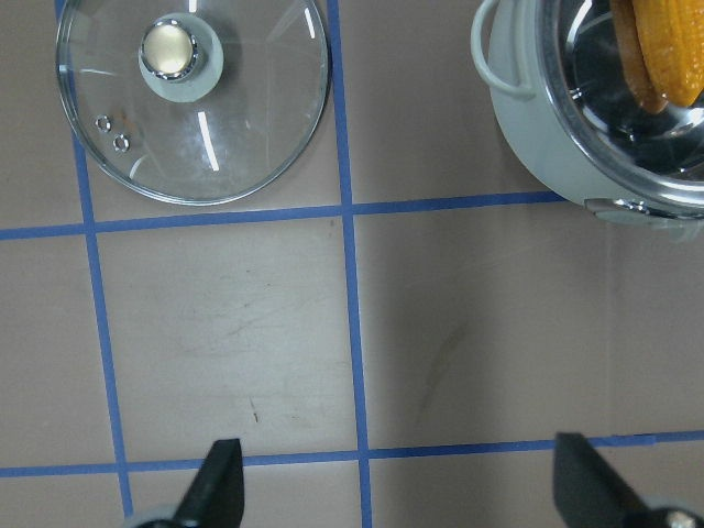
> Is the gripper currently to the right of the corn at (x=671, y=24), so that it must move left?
no
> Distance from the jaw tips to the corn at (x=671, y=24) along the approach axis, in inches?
8.5 inches
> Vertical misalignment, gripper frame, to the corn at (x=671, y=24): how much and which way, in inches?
up 8.1 inches
